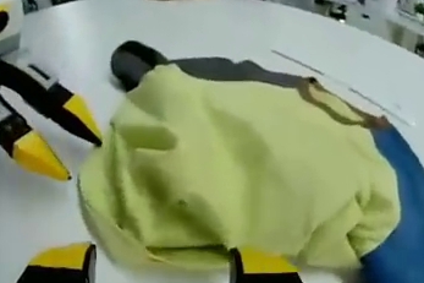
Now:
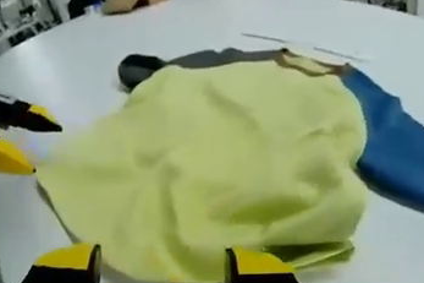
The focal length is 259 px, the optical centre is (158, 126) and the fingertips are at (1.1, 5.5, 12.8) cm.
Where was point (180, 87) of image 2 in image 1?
[178, 95]
